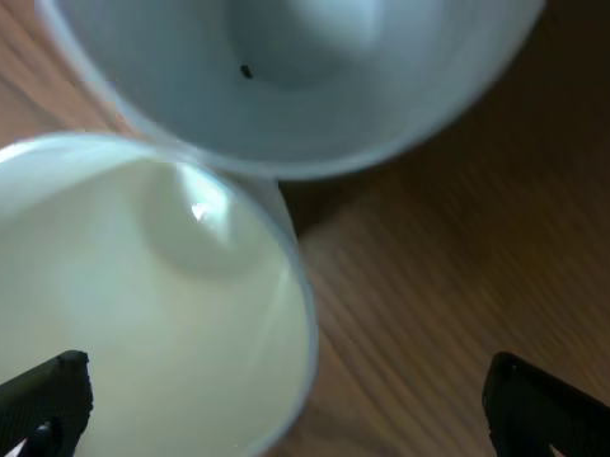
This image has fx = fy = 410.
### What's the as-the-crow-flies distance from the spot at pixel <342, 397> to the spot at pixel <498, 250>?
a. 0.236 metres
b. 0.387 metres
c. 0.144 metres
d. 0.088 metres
d.

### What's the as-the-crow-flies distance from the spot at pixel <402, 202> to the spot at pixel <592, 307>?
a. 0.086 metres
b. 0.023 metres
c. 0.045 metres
a.

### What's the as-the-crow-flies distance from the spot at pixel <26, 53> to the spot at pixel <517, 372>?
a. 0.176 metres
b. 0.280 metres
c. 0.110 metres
a.

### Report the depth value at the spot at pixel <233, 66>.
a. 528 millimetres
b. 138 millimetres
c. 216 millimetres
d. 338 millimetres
b.

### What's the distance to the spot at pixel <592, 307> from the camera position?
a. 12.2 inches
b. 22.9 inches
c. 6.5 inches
c.

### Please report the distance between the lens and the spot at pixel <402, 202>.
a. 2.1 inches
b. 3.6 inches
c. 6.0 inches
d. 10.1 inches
c.

